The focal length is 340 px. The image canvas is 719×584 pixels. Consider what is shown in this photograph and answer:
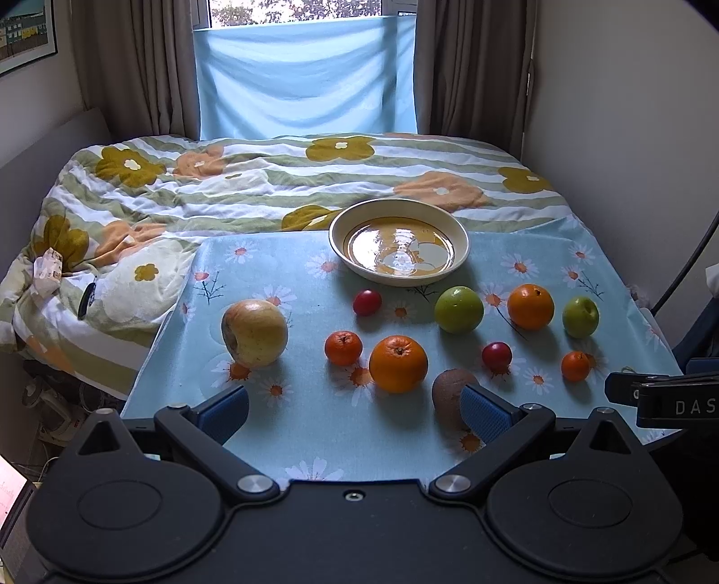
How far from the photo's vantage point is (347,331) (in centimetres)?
38.1

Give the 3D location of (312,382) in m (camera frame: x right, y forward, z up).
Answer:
(-0.043, 0.336, -0.072)

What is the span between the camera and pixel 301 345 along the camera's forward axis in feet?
1.210

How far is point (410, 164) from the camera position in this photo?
1090 millimetres

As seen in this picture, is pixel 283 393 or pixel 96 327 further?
pixel 96 327

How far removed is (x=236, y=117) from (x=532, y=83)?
1465 mm

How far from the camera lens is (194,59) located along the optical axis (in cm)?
113.5

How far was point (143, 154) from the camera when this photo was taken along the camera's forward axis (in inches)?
43.89

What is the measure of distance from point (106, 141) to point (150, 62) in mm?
460

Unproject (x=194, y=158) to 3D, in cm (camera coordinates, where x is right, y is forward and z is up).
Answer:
(-66.7, 118.0, 63.7)

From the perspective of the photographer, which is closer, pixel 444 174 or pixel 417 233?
pixel 417 233

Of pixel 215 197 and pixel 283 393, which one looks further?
pixel 215 197

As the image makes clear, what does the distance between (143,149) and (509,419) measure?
5.323 ft

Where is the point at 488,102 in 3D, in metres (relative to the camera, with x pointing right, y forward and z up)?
(0.646, 1.286, 1.002)

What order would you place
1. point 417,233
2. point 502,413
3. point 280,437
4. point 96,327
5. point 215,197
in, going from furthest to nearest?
1. point 215,197
2. point 96,327
3. point 417,233
4. point 280,437
5. point 502,413

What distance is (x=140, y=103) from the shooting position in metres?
1.139

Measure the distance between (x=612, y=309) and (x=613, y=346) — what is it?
0.077 m

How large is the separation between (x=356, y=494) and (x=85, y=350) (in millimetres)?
883

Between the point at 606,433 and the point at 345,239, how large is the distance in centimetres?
44.3

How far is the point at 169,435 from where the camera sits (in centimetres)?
7.7

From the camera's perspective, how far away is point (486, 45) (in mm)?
1059

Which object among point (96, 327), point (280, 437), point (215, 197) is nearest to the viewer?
point (280, 437)

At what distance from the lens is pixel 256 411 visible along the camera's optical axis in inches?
12.30
